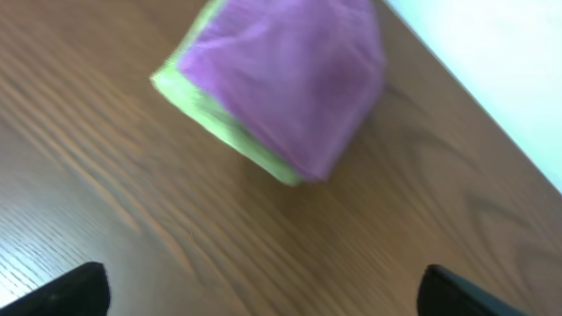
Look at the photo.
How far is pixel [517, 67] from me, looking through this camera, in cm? 38.1 cm.
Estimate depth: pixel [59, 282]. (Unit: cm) 7.6 cm.
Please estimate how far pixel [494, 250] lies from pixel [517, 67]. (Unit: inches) 8.3 in.
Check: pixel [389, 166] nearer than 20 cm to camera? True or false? False.
